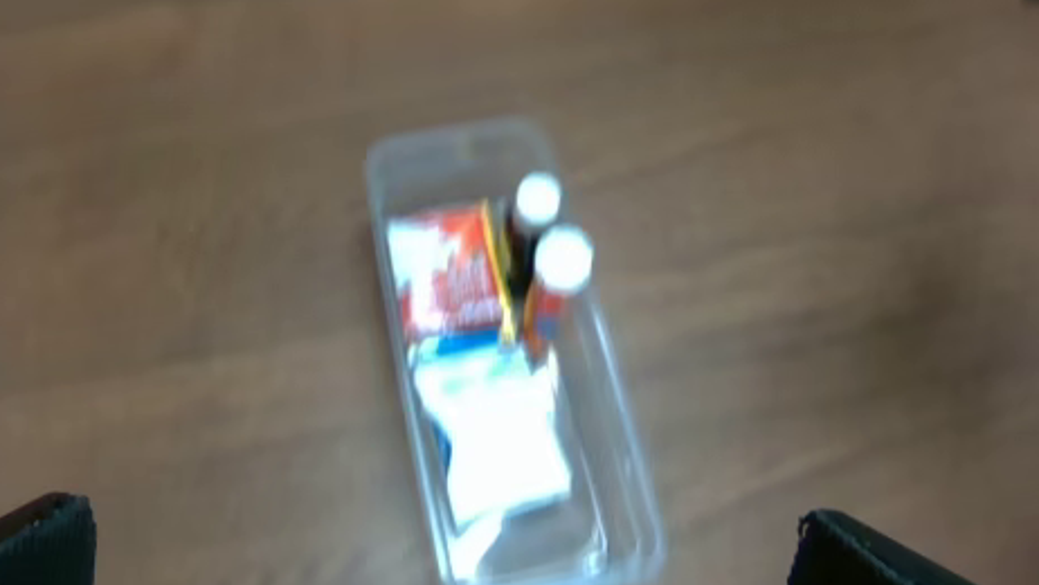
Moving the container at <545, 559> toward the white cap at <565, 246>: up or down, as seen in the picture?
up

Is the 0.02 metres finger gap wide enough to fit the white cap at <565, 246>? True or false?
false

